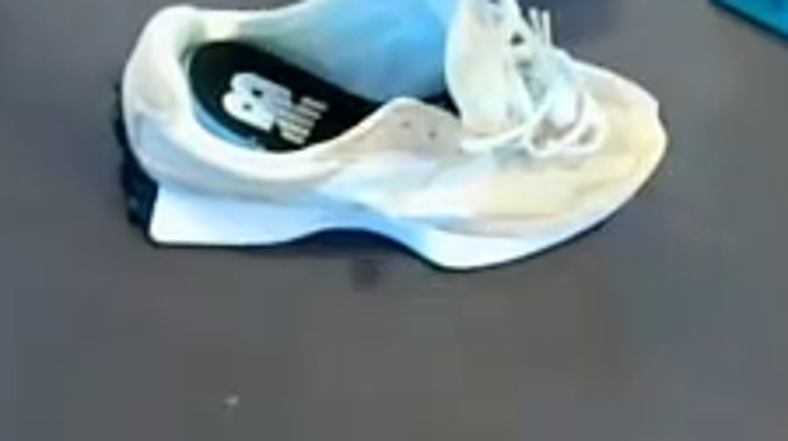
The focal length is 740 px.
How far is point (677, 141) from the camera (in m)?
0.443
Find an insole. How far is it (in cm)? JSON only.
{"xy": [260, 99], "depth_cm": 32.7}
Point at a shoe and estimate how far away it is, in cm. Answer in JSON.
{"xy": [408, 106], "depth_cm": 29.0}
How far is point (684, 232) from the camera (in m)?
0.420
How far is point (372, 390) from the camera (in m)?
0.366
